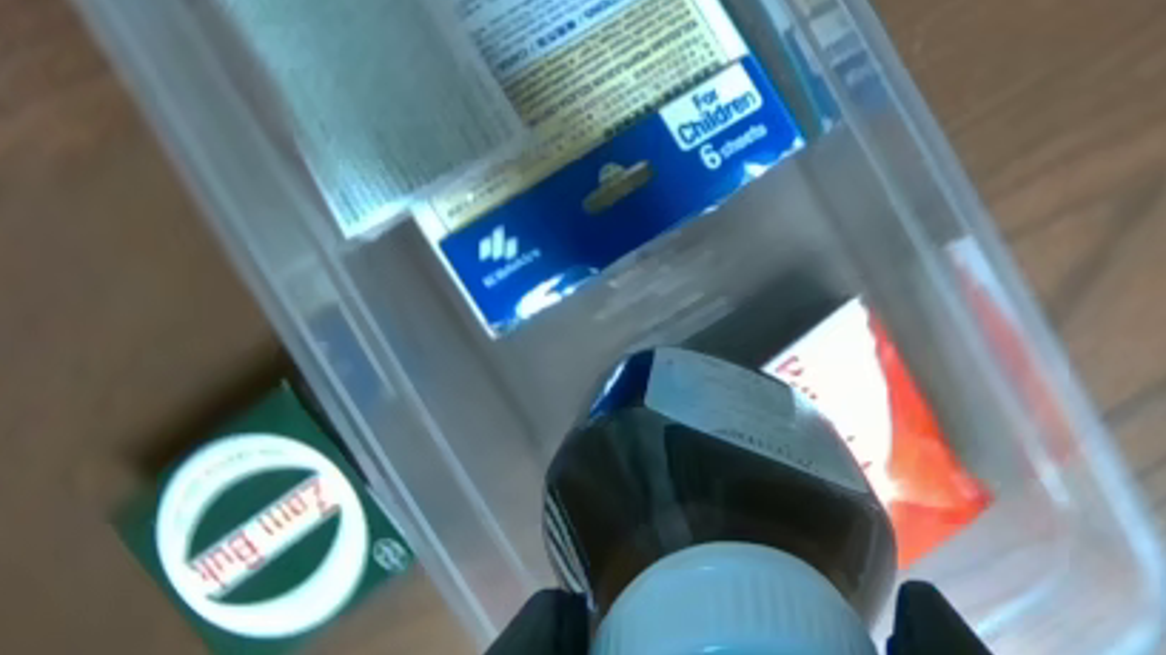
the small green box seen at x=263, y=539 width - 6 cm
measured depth of the small green box seen at x=263, y=539 - 25 cm
